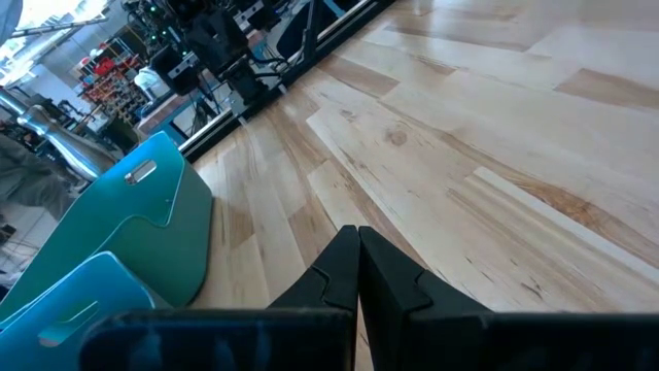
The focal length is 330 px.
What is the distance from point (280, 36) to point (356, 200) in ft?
6.670

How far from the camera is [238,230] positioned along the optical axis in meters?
0.432

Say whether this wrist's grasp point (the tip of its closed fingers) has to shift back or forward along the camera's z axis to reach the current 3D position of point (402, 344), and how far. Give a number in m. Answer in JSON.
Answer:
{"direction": "back", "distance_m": 0.047}

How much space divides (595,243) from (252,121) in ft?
2.055

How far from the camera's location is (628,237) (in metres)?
0.187

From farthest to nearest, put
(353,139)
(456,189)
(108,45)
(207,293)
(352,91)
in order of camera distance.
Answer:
(108,45), (352,91), (353,139), (207,293), (456,189)

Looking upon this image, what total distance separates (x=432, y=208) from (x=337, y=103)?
11.59 inches

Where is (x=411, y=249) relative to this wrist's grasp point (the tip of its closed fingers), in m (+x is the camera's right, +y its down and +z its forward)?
(0.053, 0.029, 0.154)

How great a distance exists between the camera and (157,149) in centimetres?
51.7

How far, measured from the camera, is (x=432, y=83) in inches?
16.01

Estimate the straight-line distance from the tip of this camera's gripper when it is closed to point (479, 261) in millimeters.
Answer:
151

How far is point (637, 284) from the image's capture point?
0.171m

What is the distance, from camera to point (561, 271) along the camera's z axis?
0.637 feet

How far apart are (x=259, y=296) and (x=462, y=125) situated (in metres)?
0.260

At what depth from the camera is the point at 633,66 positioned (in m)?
0.261

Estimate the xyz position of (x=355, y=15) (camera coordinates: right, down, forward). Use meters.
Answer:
(0.053, -0.379, 0.728)

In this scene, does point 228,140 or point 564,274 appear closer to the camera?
point 564,274

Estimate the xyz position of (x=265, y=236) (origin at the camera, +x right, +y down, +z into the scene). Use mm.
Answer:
(-77, 56, 387)

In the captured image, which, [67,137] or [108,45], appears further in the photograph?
[108,45]

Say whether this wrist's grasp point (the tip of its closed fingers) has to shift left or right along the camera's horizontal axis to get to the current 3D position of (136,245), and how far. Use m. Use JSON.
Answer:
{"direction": "left", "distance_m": 0.197}

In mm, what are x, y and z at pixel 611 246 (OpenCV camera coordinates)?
(160, 33, 189)

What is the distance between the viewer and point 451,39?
457 millimetres

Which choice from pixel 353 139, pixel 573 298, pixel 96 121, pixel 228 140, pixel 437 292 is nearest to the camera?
pixel 437 292

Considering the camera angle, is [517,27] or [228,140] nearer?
[517,27]

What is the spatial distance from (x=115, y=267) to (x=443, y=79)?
39.4 cm

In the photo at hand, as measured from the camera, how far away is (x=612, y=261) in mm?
184

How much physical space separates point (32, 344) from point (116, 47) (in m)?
4.862
